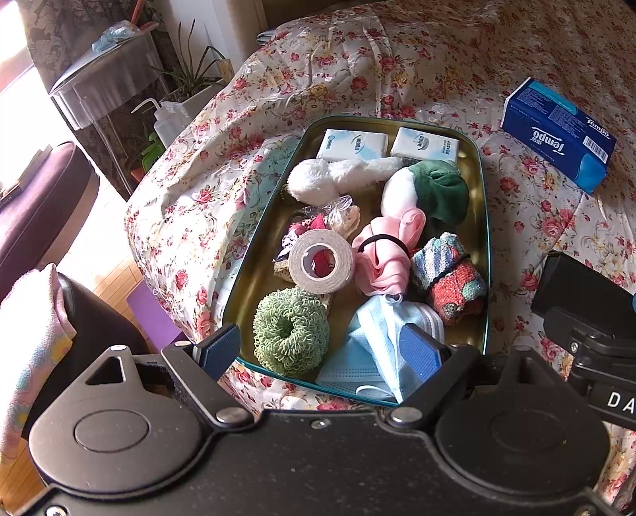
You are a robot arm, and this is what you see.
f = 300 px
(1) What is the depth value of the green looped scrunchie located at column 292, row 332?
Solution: ~0.189 meters
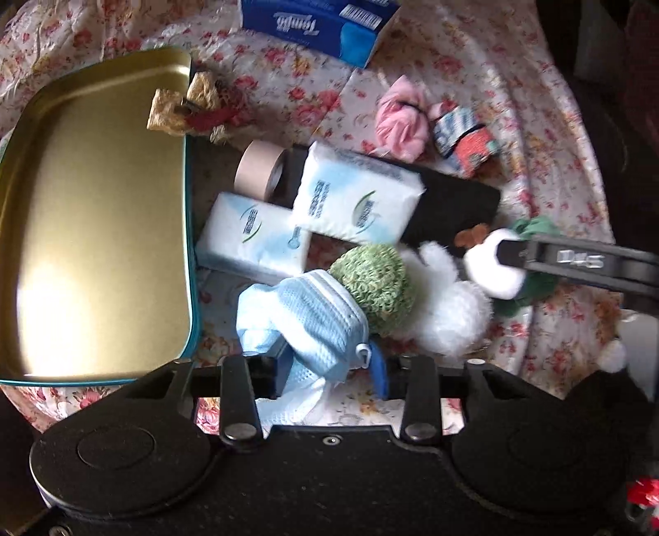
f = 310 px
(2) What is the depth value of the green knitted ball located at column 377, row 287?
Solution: ~0.159 meters
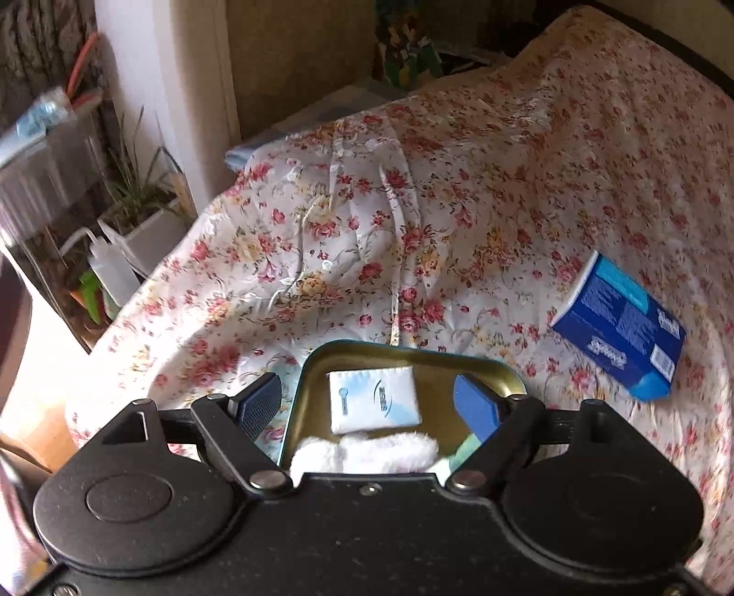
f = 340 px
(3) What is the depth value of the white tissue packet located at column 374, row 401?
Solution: ~0.272 meters
